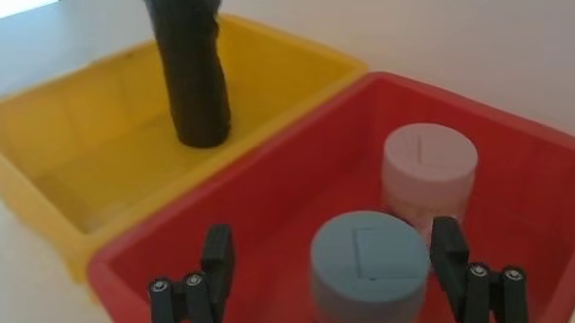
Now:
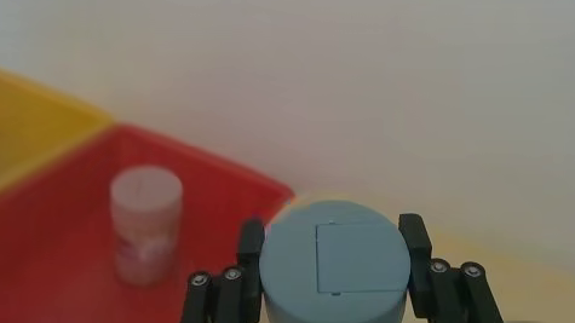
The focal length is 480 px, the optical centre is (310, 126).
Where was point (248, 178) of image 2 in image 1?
[559, 141]
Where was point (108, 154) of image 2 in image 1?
[363, 108]
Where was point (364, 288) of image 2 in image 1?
moved
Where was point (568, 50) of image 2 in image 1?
out of view
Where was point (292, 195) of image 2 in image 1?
out of view
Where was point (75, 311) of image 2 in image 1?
hidden
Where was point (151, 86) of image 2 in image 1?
[404, 28]
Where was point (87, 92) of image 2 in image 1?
[328, 42]
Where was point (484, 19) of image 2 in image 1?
out of view
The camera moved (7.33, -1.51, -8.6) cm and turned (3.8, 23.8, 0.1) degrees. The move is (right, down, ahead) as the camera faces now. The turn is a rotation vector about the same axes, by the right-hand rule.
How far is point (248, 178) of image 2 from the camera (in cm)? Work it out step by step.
In image 1: (559, 141)
Lens distortion: small
Without the rotation = (559, 141) rotated by (-3.8, -23.8, -0.1) degrees = (341, 170)
Shift in x = 341 − 248 = 93 px
Pixels from centre = 341 − 310 = 31 px
Depth = (focal length × move right − pixels from centre × move ahead) ÷ shift = (480 × 7.33 − 31 × (-8.6)) ÷ 93 = (3518.4 − (-266.6)) ÷ 93 = 3785 ÷ 93 = 40.7 cm
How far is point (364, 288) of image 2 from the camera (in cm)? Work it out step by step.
In image 1: it moved, so can't triangulate
Estimated depth ≈ 14.2 cm
